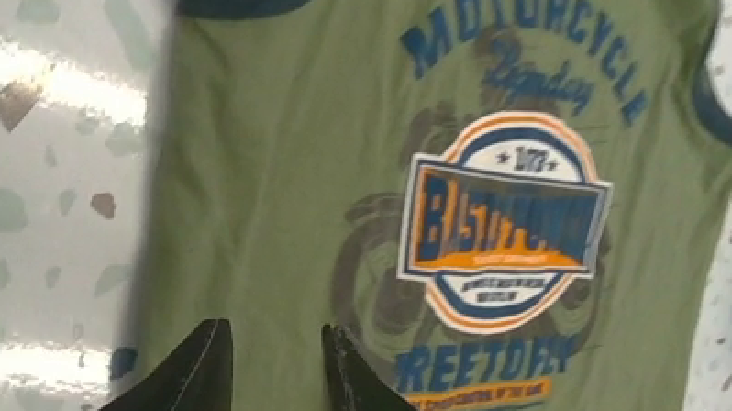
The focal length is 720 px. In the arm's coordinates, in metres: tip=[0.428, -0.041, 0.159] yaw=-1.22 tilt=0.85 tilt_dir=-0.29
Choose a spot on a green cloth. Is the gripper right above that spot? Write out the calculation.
Green cloth: pixel (452, 142)
Where the gripper would land: (66, 220)
Gap right in the picture ≈ 0.200 m
Gap up in the picture ≈ 0.020 m
Picture right, in the arm's axes = (cos(yaw), sin(yaw)) = (cos(-1.22), sin(-1.22)) = (0.344, -0.939)
Picture up, in the arm's axes = (-sin(yaw), cos(yaw)) = (0.939, 0.344)
Move = gap right × picture right + gap up × picture up = 0.200 × (0.344, -0.939) + 0.020 × (0.939, 0.344) = (0.088, -0.181) m
Target = tip + move = (0.428, -0.041) + (0.088, -0.181) = (0.516, -0.222) m
Distance to move = √(0.088² + (-0.181)²) = 0.201 m
Lined up (within 0.02 m)? 0.201 ≥ 0.02, so no
